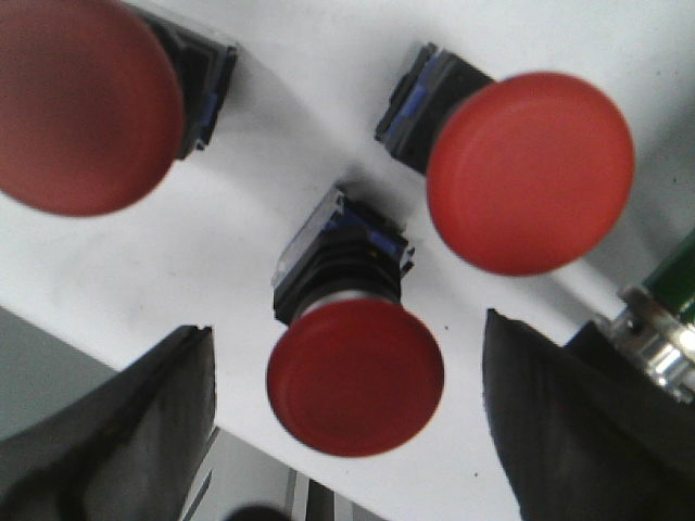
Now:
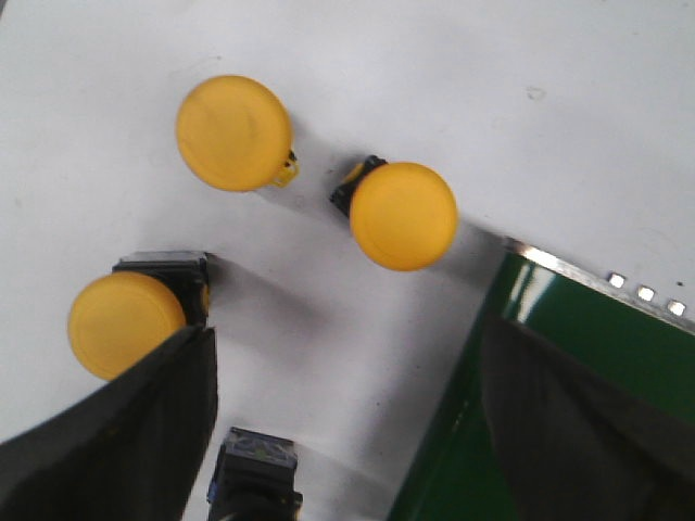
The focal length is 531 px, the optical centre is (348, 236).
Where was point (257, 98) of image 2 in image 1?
out of view
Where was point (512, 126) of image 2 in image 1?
out of view
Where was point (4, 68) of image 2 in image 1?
out of view
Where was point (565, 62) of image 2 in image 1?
out of view
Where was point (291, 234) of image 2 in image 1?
out of view
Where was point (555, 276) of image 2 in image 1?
out of view
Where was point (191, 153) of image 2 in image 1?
out of view
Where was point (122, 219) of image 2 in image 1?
out of view
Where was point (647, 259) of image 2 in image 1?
out of view
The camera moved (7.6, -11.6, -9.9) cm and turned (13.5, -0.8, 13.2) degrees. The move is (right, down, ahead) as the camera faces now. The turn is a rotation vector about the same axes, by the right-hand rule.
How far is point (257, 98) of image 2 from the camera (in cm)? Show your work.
Match in image 1: out of view, so can't triangulate
Depth by eye ≈ 17.8 cm
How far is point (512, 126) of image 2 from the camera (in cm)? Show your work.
Match in image 1: out of view, so can't triangulate
Depth by eye ≈ 26.4 cm
